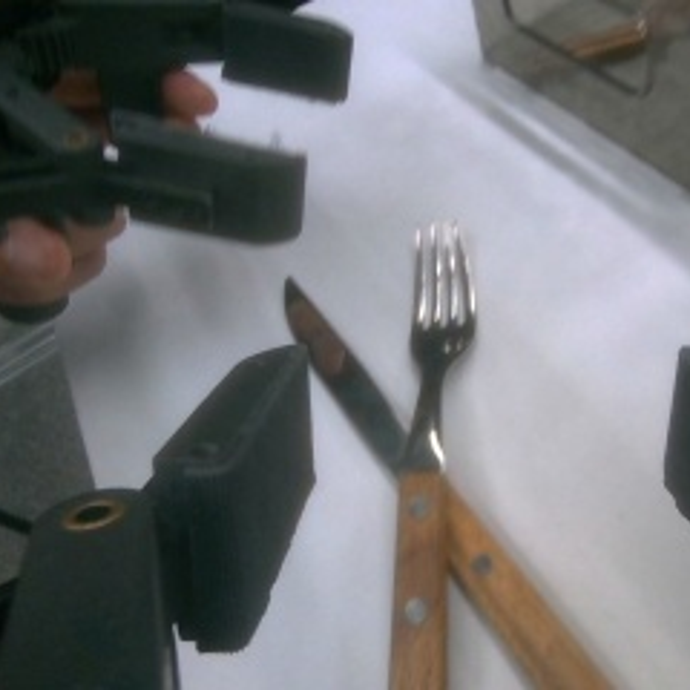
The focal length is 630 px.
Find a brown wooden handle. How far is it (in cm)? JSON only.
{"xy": [418, 587], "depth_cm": 16.4}
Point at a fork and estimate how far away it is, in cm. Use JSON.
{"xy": [444, 297], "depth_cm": 23.6}
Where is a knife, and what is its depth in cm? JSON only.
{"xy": [490, 579], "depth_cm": 16.8}
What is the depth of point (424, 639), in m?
0.16
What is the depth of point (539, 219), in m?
0.25
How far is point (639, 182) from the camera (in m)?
0.25
